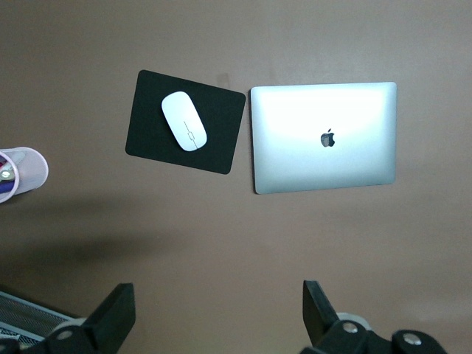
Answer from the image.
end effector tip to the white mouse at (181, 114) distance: 0.42 m
